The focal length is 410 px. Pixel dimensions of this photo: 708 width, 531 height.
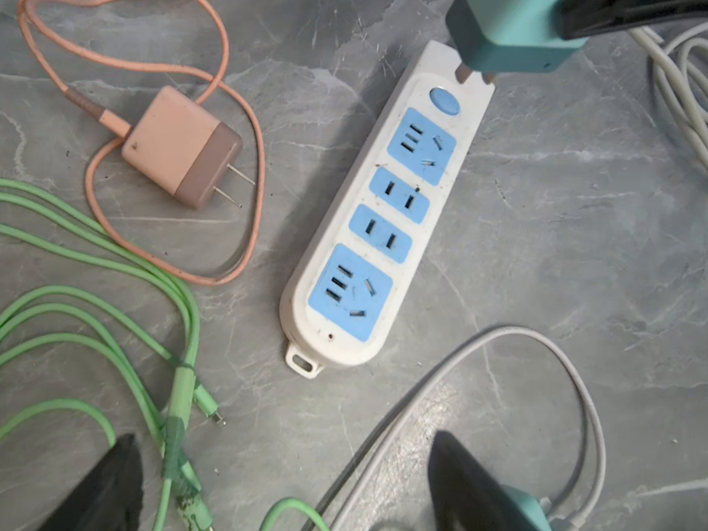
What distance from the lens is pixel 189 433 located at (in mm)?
194

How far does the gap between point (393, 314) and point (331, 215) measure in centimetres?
5.6

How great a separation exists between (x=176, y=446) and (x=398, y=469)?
117 mm

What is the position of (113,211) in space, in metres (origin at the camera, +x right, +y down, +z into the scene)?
(-0.124, -0.026, 0.194)

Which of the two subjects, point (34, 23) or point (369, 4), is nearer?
point (34, 23)

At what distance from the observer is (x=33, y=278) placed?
0.579 feet

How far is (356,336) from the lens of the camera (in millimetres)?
203

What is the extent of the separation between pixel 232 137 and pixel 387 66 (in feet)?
0.442

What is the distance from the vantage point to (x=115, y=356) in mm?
178

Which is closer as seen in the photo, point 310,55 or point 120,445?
point 120,445

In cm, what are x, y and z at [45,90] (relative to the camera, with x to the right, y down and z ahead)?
(-16.3, -8.6, 18.9)

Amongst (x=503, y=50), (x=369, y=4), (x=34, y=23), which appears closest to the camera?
(x=503, y=50)

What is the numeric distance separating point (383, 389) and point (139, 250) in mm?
144

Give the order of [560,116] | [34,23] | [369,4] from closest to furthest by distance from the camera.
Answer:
[34,23] < [369,4] < [560,116]

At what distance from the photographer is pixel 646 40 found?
30.4 cm

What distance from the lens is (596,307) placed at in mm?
300

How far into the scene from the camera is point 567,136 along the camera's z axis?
0.320 m

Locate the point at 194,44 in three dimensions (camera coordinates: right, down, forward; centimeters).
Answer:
(-9.6, -12.4, 22.5)

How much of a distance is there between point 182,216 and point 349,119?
0.387ft

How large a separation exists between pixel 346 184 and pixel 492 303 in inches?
4.54

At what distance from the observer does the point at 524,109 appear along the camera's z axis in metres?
0.310

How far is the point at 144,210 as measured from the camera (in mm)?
200

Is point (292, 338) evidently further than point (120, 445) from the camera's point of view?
Yes
